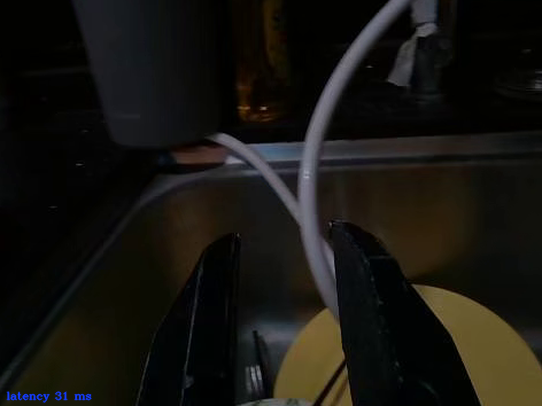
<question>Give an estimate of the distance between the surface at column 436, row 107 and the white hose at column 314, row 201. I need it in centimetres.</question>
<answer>About 18.1 centimetres, straight-line.</answer>
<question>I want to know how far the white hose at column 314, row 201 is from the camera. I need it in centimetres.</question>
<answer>I'd say 28.2 centimetres.</answer>
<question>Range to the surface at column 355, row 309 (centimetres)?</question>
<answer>Looks like 9.1 centimetres.</answer>
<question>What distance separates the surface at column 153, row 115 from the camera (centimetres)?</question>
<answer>Close to 37.9 centimetres.</answer>
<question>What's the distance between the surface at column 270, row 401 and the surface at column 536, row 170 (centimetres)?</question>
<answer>Roughly 28.1 centimetres.</answer>
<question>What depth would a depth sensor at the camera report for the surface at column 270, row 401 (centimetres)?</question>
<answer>39.5 centimetres or so.</answer>
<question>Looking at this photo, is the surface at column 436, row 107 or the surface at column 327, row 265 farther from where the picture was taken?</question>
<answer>The surface at column 436, row 107, by depth.</answer>
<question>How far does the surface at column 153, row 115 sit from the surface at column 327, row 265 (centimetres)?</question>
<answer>I'd say 19.8 centimetres.</answer>
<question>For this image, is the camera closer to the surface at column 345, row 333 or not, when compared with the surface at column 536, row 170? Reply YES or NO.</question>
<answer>YES.</answer>
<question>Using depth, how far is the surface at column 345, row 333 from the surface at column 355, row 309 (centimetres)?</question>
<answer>It's about 0.8 centimetres.</answer>
